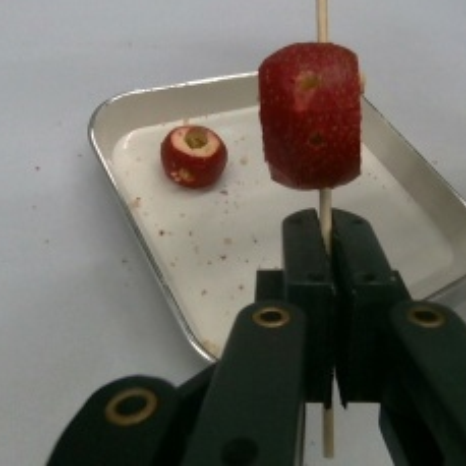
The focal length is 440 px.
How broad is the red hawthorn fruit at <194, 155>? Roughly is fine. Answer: Approx. 3 centimeters
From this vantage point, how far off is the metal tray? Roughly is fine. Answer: Approx. 19 centimeters
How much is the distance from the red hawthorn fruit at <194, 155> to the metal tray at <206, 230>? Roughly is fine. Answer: Approx. 3 centimeters
